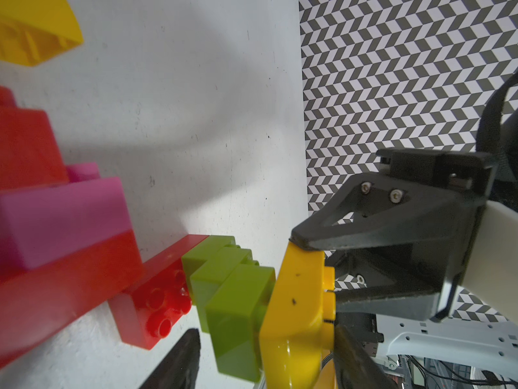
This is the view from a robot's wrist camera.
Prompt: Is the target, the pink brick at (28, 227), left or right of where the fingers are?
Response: left

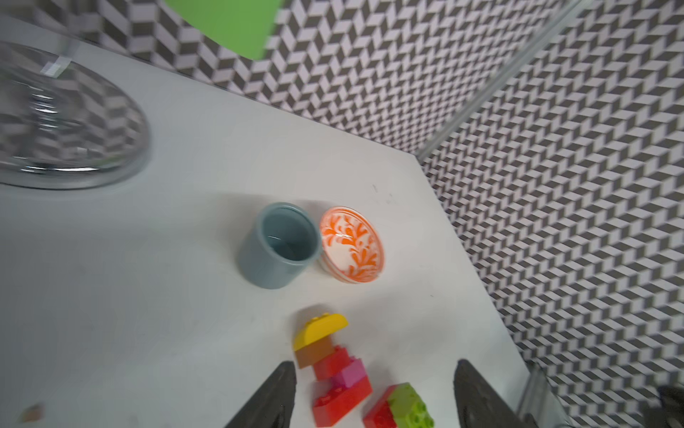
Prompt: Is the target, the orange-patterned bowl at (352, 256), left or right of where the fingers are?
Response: left

